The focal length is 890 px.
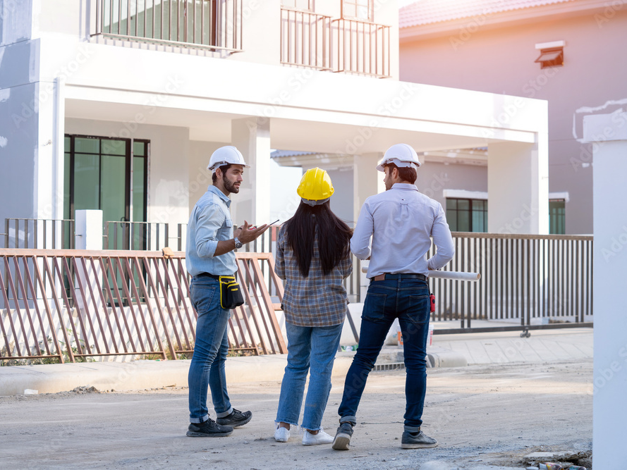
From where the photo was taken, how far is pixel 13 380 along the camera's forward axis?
8013 mm

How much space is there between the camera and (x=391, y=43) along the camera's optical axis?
1649 cm

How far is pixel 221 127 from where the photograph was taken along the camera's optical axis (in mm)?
14495

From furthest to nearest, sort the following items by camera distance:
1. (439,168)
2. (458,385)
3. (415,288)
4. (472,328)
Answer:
1. (439,168)
2. (472,328)
3. (458,385)
4. (415,288)

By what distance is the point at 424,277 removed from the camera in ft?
18.1

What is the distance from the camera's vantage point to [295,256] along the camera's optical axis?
220 inches

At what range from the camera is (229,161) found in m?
5.87

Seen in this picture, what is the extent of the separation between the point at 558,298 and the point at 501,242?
5.30 feet

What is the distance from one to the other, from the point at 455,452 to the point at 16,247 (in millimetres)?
7159

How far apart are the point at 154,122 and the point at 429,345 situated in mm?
5640

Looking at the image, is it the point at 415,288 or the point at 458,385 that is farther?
the point at 458,385

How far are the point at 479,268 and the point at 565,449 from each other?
9045 millimetres

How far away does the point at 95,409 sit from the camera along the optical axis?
7.30m

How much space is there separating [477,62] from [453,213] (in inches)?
199

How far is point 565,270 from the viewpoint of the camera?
1522cm

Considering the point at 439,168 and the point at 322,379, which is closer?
the point at 322,379

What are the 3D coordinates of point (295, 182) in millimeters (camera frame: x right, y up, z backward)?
(-449, 1347, -22745)

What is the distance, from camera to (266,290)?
10729 mm

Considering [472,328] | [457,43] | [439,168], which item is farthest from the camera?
[457,43]

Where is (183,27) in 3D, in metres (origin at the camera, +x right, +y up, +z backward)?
(-2.05, 3.28, -14.16)

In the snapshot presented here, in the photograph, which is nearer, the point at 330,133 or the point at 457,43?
the point at 330,133

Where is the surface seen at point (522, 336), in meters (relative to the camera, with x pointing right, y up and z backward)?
(3.36, -1.64, -14.34)

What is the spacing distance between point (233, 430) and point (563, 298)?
1034 centimetres
